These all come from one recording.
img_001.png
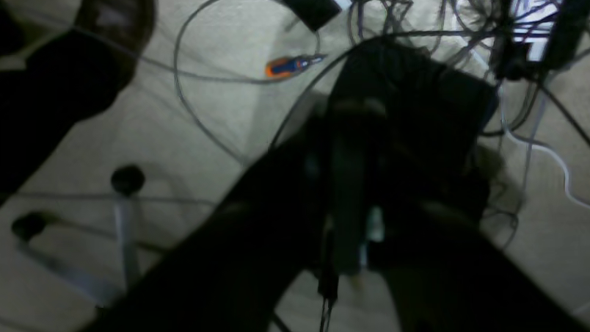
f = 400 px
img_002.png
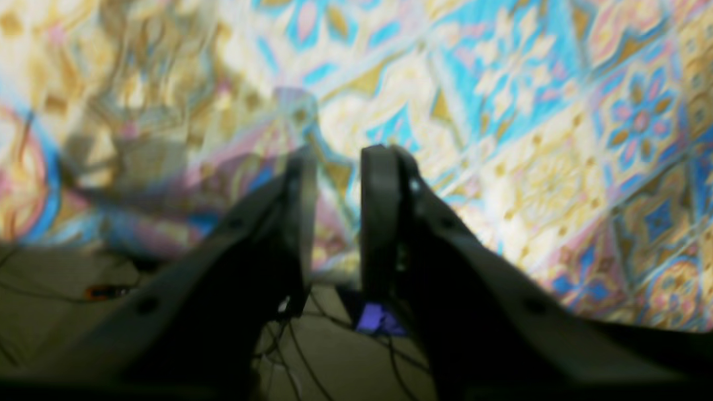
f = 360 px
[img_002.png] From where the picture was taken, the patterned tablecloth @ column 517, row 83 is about 21.4 centimetres away.
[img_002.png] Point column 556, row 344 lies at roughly 5.6 centimetres from the camera.
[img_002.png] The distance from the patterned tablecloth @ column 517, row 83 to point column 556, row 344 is 19.4 centimetres.
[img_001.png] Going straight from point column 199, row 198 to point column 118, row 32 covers 44.6 centimetres.
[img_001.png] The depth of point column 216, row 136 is 89.6 centimetres.
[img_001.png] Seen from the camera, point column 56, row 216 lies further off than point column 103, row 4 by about 55.2 centimetres.
